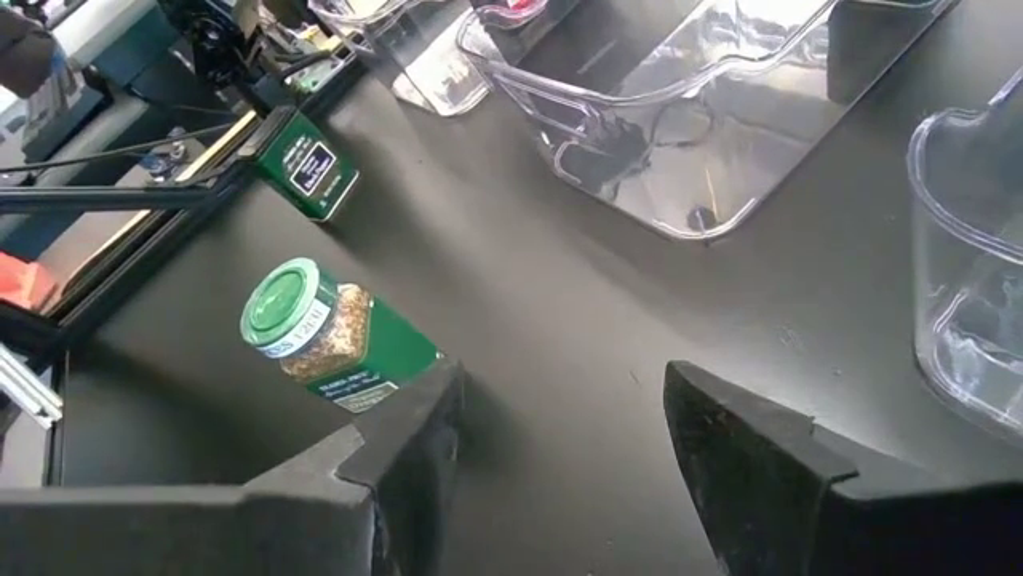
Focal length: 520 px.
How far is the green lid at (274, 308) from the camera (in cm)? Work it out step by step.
Actual span: about 4.6 cm
Opposite edges: (244, 339), (318, 265)
Span in pixels = sqrt((318 - 244)^2 + (339 - 265)^2) = 105 px
Distance = focal length * actual span / span in pixels = 520 * 4.6 / 105 = 22.8 cm
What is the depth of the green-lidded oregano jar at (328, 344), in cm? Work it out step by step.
Actual span: about 5.3 cm
Opposite edges: (299, 382), (369, 294)
Span in pixels = sqrt((369 - 299)^2 + (382 - 294)^2) = 112 px
Distance = focal length * actual span / span in pixels = 520 * 5.3 / 112 = 24.6 cm
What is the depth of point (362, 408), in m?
0.279
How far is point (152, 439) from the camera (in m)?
0.420
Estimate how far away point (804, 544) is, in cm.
6.2
